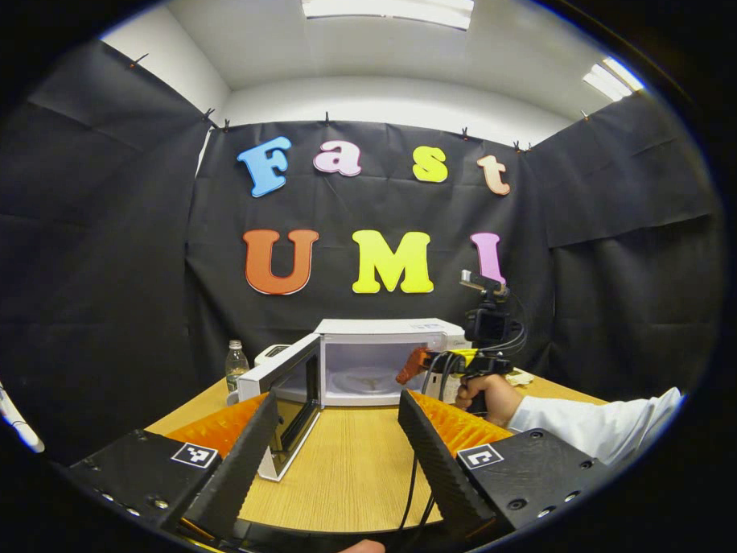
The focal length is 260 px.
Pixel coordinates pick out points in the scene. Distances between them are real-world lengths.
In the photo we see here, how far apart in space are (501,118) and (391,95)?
2.489 ft

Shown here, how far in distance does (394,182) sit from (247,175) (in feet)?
2.209

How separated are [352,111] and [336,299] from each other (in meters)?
1.164

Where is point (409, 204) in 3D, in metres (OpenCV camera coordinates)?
(0.189, -0.361, 1.097)

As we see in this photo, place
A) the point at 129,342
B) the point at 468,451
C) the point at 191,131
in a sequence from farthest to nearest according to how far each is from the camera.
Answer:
the point at 191,131
the point at 129,342
the point at 468,451

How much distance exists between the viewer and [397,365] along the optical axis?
69.1cm

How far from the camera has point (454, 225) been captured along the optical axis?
110.8cm

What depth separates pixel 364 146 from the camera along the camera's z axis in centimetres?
110.1

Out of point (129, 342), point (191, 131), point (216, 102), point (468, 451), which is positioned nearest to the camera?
point (468, 451)

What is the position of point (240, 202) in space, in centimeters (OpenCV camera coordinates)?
(-54.5, -36.8, 96.5)

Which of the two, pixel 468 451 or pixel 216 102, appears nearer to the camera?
pixel 468 451

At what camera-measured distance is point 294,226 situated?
1.004 m

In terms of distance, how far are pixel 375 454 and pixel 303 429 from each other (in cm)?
15.4

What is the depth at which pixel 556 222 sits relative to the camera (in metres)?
1.038

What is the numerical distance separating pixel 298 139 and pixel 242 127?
1.078 ft

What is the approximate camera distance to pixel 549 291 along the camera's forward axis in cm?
108.0

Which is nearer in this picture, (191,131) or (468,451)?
(468,451)

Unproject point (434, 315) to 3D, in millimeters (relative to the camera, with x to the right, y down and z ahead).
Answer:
(282, 183, 1048)

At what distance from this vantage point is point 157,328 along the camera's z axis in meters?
0.659

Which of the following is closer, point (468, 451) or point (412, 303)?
point (468, 451)

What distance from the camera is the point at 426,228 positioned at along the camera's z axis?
1.098 metres

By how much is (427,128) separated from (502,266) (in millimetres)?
913

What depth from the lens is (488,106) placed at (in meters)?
1.247
